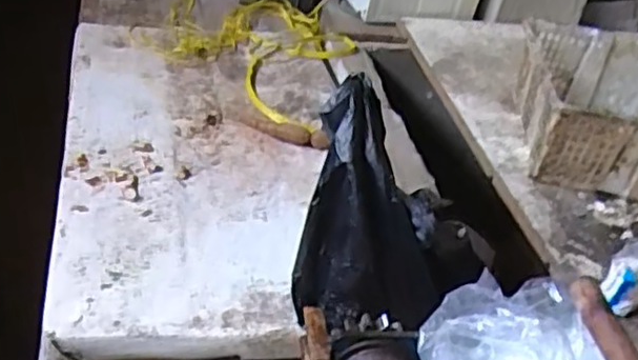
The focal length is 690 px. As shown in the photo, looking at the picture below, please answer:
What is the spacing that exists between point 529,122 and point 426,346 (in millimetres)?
857

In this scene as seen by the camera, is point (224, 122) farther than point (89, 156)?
Yes

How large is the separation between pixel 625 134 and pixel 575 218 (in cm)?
15.6

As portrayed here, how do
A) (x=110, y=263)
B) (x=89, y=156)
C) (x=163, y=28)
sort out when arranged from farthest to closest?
(x=163, y=28) > (x=89, y=156) > (x=110, y=263)

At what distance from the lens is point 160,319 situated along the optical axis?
2.907 ft

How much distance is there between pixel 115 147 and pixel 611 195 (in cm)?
85.3

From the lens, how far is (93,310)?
2.873 ft

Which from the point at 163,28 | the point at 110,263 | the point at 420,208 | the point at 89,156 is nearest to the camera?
the point at 420,208

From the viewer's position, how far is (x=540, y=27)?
138.5cm

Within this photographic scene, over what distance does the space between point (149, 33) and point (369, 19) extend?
52.8 centimetres

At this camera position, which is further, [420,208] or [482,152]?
[482,152]

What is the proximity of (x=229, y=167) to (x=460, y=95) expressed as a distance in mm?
519

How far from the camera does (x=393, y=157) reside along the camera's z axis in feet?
4.250

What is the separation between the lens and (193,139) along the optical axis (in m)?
1.224

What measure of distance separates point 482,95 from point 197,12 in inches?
29.46

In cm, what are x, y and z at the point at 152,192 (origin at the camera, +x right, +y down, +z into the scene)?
(-26.3, 1.9, 107.6)

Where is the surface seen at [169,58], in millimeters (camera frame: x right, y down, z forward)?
(-318, -258, 1430)

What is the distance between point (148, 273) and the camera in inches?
37.19

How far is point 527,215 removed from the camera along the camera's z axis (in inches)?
45.78

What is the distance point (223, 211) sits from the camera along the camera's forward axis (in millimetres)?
1082

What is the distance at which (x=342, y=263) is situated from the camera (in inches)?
34.92

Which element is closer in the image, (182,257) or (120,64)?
(182,257)

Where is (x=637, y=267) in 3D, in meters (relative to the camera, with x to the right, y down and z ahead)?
(0.442, 0.120, 1.035)
